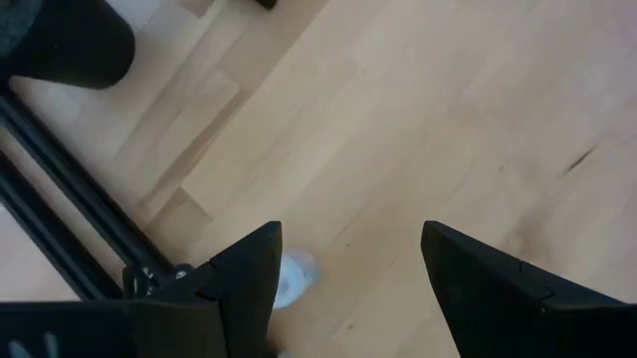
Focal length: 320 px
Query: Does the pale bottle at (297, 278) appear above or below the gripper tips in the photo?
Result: below
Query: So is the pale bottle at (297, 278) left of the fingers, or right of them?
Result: left
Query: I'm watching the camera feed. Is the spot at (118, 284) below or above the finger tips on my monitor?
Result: below
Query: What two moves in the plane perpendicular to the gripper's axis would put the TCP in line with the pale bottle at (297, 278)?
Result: left 2.7 cm and down 8.0 cm
